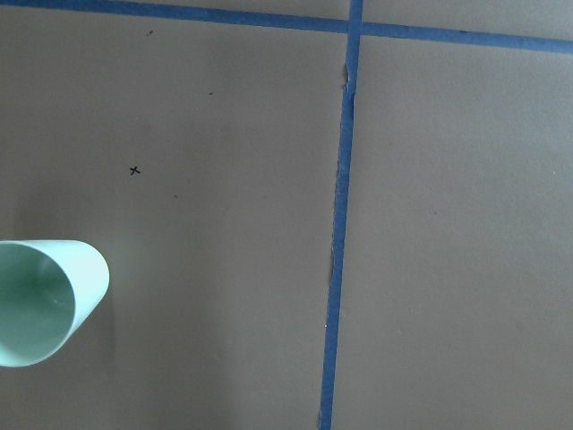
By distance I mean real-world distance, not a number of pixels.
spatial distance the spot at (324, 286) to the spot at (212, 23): 23 cm.
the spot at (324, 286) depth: 34 cm.
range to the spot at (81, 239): 33 cm.
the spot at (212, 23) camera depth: 32 cm.
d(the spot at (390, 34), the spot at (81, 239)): 29 cm.
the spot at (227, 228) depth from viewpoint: 33 cm.
